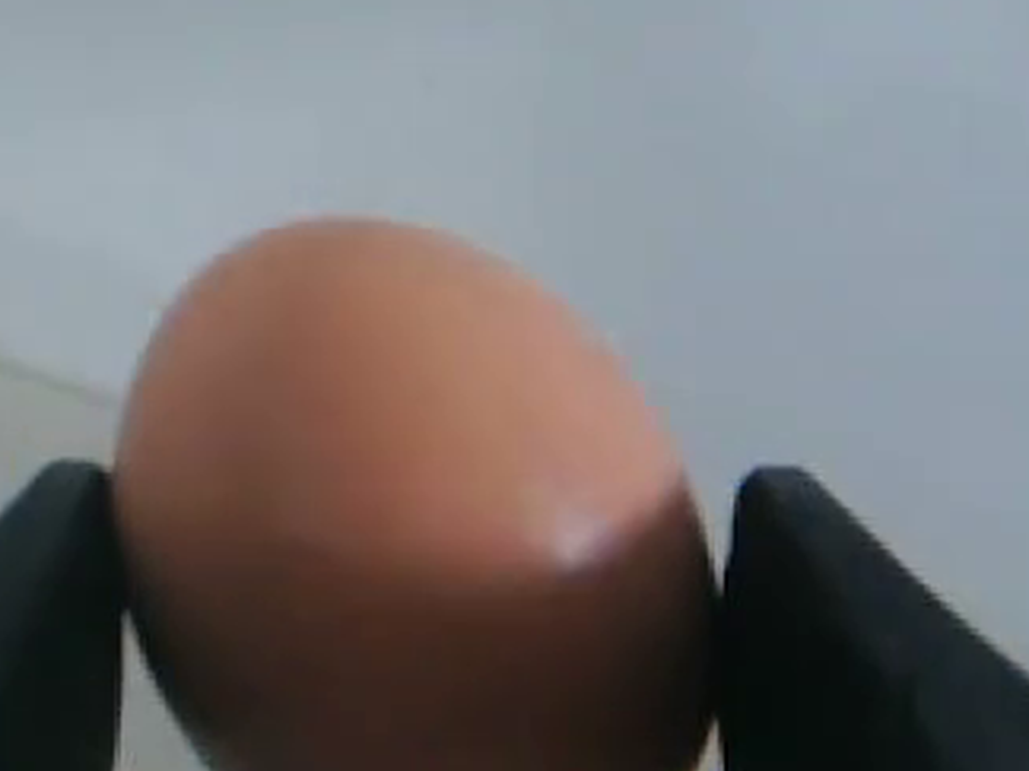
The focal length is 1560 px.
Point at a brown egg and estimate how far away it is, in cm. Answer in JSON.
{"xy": [423, 591], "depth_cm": 9.4}
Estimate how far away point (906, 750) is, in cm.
8.1
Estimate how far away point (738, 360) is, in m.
0.379
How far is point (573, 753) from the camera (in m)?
0.099
